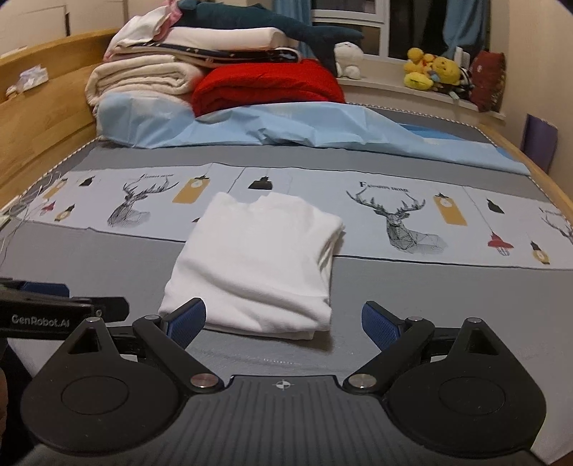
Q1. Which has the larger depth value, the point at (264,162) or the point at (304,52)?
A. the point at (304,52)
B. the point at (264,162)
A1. A

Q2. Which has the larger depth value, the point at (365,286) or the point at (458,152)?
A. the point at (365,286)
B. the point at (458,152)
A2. B

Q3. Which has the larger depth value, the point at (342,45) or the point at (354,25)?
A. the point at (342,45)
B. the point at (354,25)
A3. B

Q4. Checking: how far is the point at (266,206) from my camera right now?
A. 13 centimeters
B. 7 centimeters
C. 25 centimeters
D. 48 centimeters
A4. D

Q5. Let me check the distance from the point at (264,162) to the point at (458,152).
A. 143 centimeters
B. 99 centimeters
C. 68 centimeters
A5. C

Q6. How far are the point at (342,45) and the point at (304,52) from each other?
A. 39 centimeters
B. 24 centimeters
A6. A

